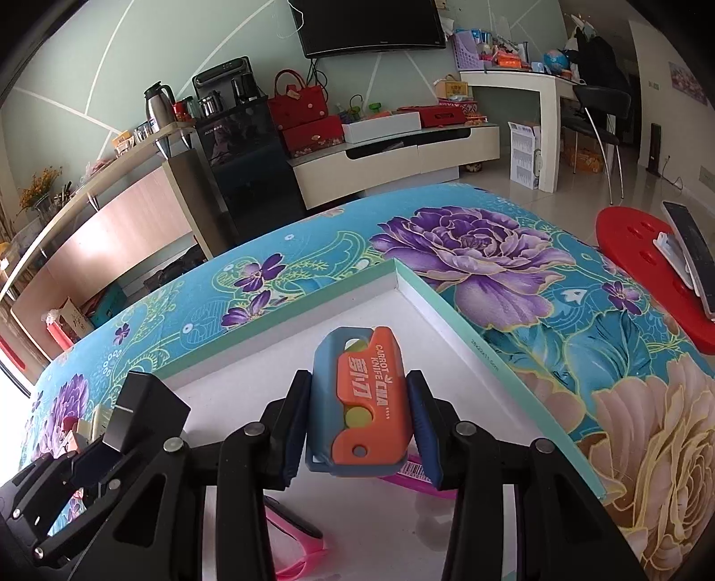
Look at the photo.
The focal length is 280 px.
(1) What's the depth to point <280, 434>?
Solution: 0.076m.
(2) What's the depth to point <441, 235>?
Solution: 0.286m.
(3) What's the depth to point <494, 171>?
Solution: 1.528m.
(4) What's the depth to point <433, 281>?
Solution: 0.240m.
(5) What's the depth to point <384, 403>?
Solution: 0.096m.
